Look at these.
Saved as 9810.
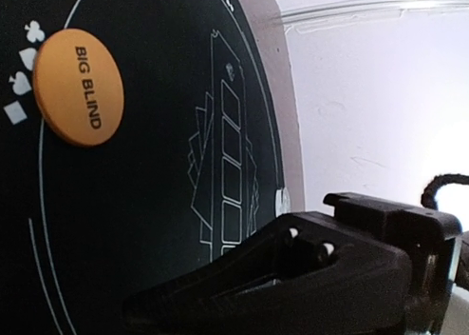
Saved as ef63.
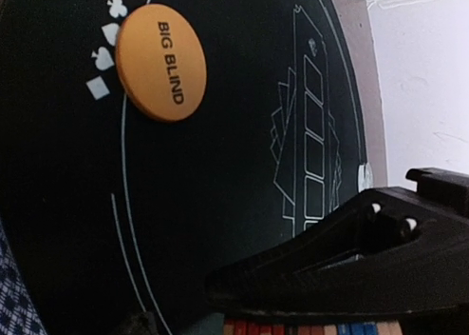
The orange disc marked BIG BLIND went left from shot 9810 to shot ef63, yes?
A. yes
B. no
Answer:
B.
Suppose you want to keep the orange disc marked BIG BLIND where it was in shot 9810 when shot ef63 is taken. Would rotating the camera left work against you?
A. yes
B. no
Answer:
A.
